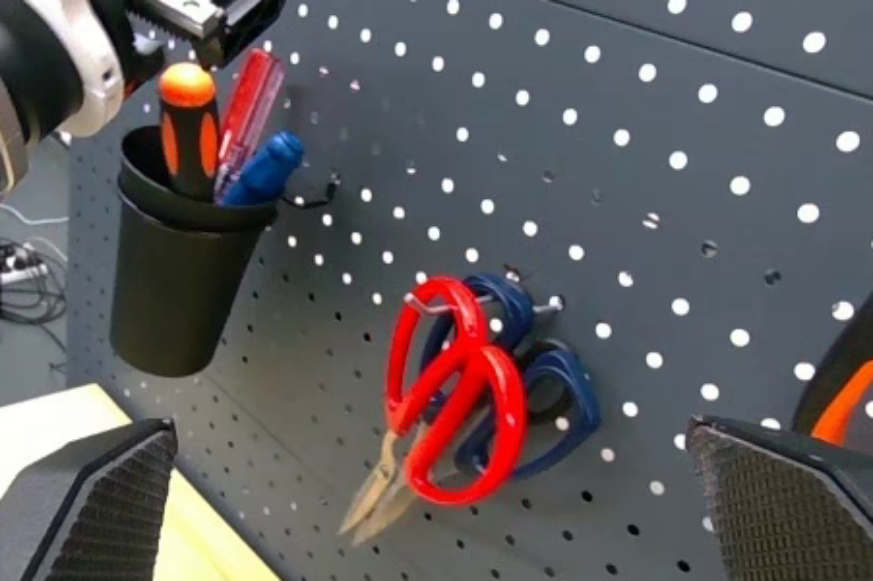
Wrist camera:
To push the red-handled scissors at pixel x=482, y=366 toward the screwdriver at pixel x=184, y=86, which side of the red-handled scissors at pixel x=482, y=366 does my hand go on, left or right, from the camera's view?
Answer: Right
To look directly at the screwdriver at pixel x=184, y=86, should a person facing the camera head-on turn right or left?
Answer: Right
